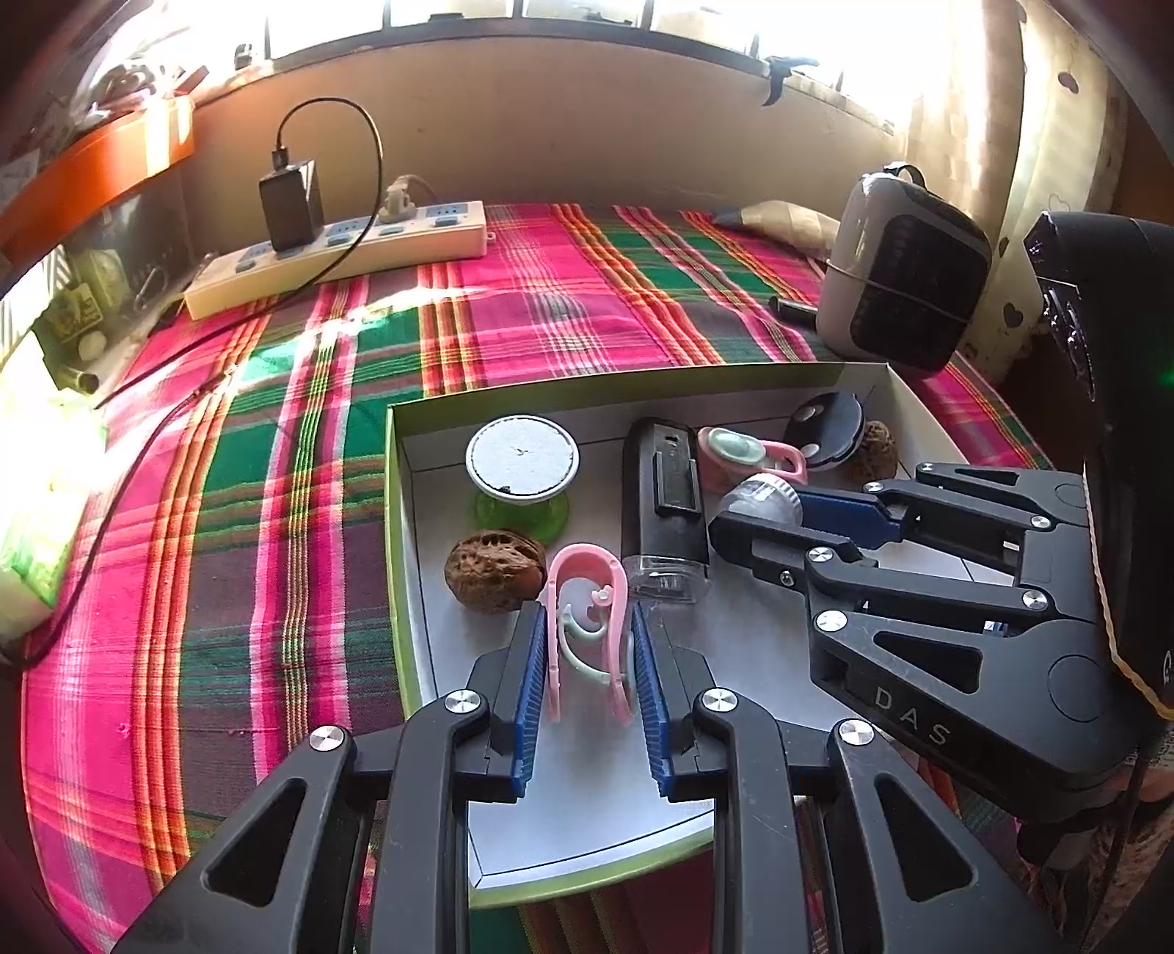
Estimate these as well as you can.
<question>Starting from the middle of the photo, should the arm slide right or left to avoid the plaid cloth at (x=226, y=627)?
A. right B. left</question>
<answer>A</answer>
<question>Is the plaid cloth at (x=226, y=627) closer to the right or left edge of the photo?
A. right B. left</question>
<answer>B</answer>
